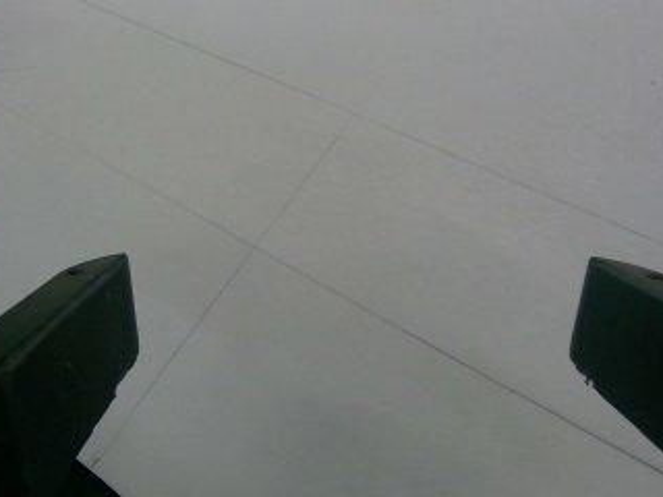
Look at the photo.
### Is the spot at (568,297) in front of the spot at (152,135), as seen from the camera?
yes

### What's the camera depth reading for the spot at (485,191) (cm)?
21.9 centimetres

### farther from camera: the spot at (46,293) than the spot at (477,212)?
no

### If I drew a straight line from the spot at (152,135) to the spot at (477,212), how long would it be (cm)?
17.3 centimetres

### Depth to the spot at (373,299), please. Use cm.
19.5 centimetres

